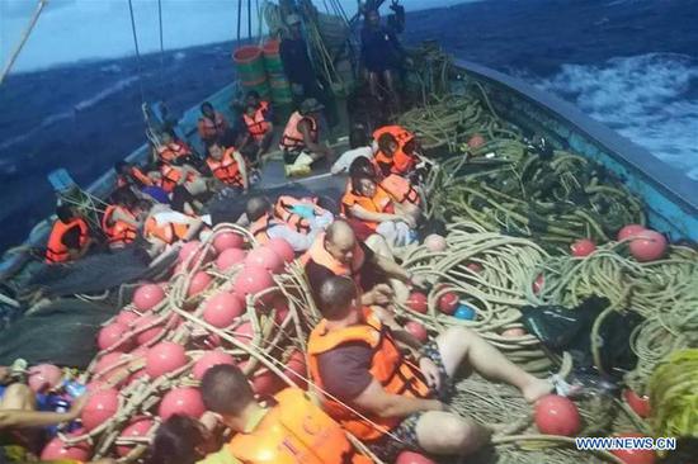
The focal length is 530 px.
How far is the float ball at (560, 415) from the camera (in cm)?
261.1
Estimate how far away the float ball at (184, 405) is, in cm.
269.7
